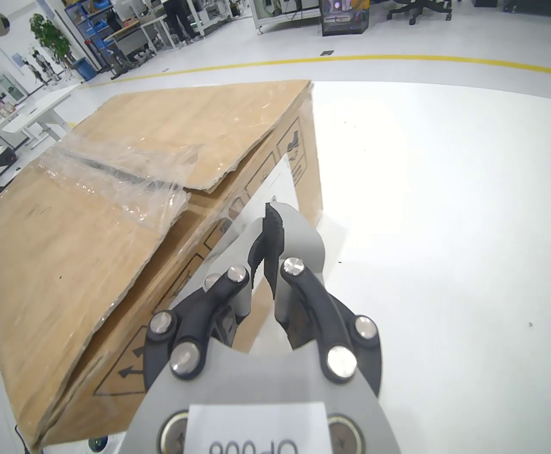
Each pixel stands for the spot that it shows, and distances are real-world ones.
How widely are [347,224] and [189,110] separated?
0.686ft

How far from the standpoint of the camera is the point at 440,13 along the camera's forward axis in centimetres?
205.4

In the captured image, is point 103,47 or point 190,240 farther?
point 103,47

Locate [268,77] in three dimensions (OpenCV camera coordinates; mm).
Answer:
(15, -1418, 2035)

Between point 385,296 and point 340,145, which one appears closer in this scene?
point 385,296

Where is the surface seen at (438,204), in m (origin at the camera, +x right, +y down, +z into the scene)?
(0.206, -0.016, 0.235)

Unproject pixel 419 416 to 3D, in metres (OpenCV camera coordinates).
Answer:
(0.122, 0.157, 0.144)

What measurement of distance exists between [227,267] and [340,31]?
3.16 meters

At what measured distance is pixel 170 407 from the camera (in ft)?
0.17

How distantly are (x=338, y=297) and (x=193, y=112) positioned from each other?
0.22m

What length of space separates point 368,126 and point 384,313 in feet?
0.98

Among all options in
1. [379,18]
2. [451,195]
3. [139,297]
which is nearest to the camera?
[139,297]

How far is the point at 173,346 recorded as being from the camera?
61 millimetres

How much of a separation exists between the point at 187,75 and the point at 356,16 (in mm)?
2193

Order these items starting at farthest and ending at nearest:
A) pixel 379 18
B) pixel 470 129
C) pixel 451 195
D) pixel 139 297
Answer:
pixel 379 18 > pixel 470 129 > pixel 451 195 > pixel 139 297

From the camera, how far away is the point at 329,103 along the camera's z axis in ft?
1.35

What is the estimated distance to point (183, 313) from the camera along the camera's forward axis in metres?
0.07

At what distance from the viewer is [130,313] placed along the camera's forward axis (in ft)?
0.28

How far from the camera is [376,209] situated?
0.26 metres

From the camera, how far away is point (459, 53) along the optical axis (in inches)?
58.54

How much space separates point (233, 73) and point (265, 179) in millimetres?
2811

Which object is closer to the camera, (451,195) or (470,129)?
(451,195)

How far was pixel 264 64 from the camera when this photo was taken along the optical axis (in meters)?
2.27
